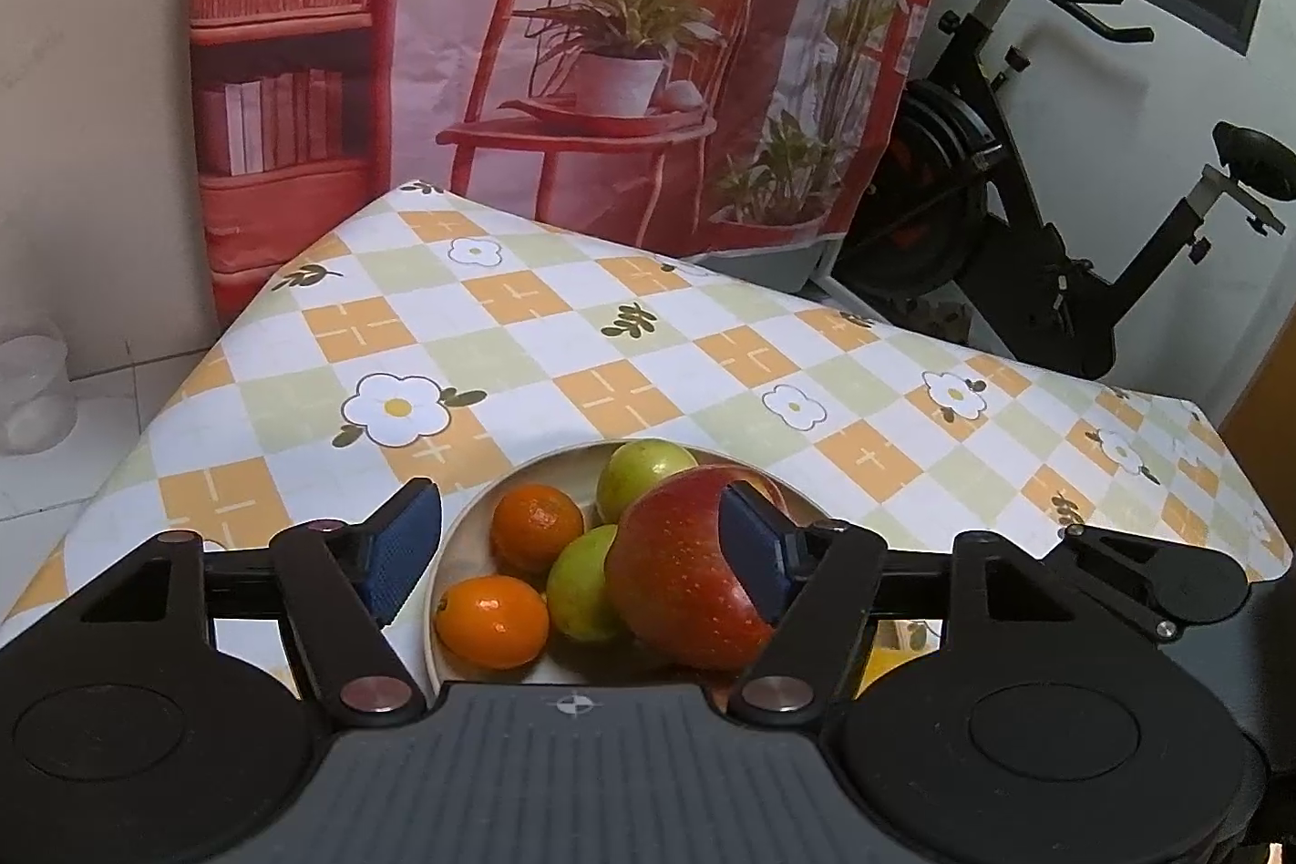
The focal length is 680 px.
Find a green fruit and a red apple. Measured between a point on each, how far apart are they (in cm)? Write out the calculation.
Green fruit: pixel (642, 463), depth ≈ 27.5 cm
Red apple: pixel (673, 586), depth ≈ 18.1 cm
Difference in the image plane ≈ 1.8 cm
Depth difference = 27.5 − 18.1 = 9.4 cm
Distance = √(difference in the image plane² + depth difference²) = √(1.8² + 9.4²) = 9.6 cm
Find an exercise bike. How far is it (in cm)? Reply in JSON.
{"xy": [926, 228], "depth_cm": 130.5}
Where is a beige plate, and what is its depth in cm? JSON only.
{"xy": [571, 471], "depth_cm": 29.8}
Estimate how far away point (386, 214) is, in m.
0.506
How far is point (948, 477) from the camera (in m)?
0.371
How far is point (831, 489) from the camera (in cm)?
34.6
